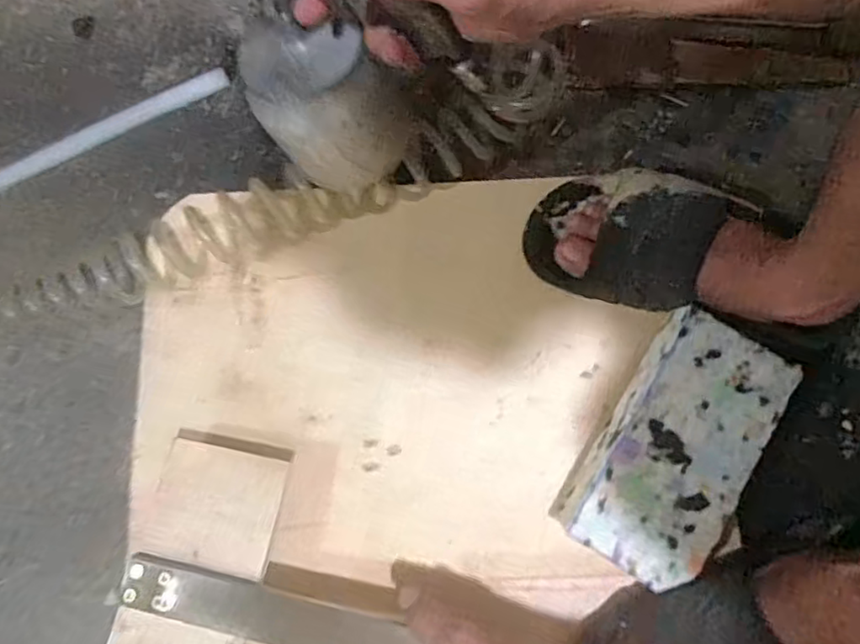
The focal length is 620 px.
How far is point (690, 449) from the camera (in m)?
0.441
